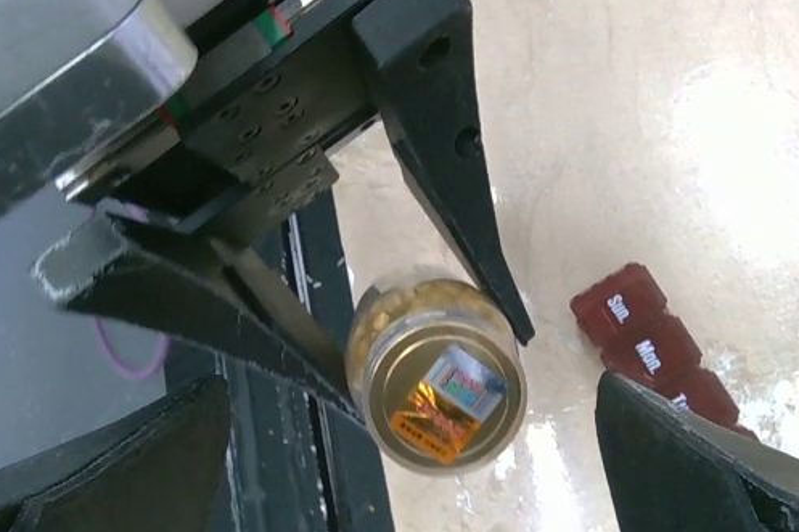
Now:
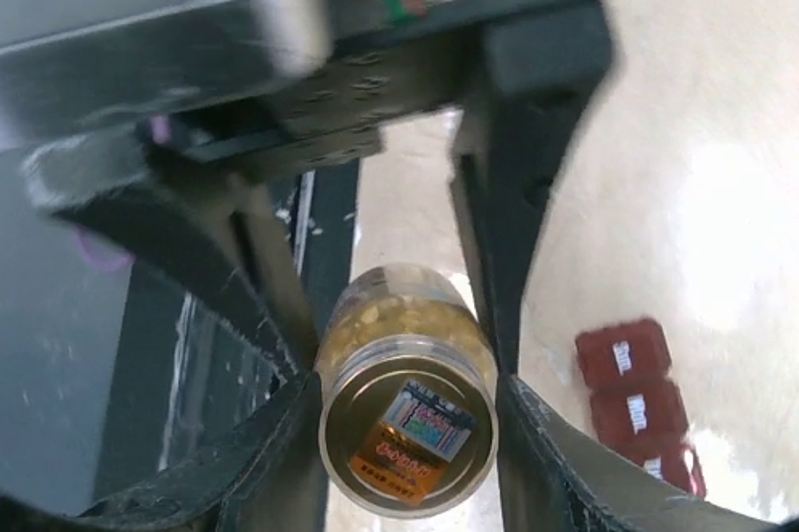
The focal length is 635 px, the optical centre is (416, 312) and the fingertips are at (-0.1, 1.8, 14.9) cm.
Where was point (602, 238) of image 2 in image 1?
[570, 204]
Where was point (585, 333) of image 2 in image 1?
[578, 296]
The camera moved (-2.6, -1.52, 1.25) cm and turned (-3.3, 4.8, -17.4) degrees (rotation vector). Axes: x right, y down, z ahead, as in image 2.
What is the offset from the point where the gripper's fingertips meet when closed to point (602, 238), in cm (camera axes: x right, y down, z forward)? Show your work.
Same point in image 1: (570, 204)
Lens distortion: small
With the camera's turn undone = (570, 204) rotated by (3.3, -4.8, 17.4) degrees = (547, 212)
Shift in x = 547 - 602 = -55 px
Pixels from centre = 547 - 416 = 131 px
Depth = (focal length × move right - pixels from centre × move ahead) / shift = (635 × (-2.6) - 131 × 1.25) / (-55) = (-1651 - 163.75) / (-55) = -1814.75 / (-55) = 33.0 cm
Right of the camera = (x - centre x) × depth / focal length = (602 - 416) × 33.0 / 635 = 9.7 cm
Down from the camera = (y - centre y) × depth / focal length = (238 - 312) × 33.0 / 635 = -3.8 cm
Offset = (right, down, depth) - fingertips = (9.7, -3.8, 33.0) - (-0.1, 1.8, 14.9) = (9.8, -5.6, 18.1) cm
Is that point where the fingertips would close? no
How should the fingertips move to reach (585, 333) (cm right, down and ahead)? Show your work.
Same point in image 1: (578, 296)
Lens distortion: small
With the camera's turn undone = (578, 296) rotated by (3.3, -4.8, 17.4) degrees = (526, 301)
Shift in x = 526 - 585 = -59 px
Pixels from centre = 526 - 416 = 110 px
Depth = (focal length × move right - pixels from centre × move ahead) / shift = (635 × (-2.6) - 110 × 1.25) / (-59) = (-1651 - 137.5) / (-59) = -1788.5 / (-59) = 30.3 cm
Right of the camera = (x - centre x) × depth / focal length = (585 - 416) × 30.3 / 635 = 8.1 cm
Down from the camera = (y - centre y) × depth / focal length = (333 - 312) × 30.3 / 635 = 1.0 cm
Offset = (right, down, depth) - fingertips = (8.1, 1.0, 30.3) - (-0.1, 1.8, 14.9) = (8.2, -0.8, 15.4) cm
Is that point where the fingertips would close? no
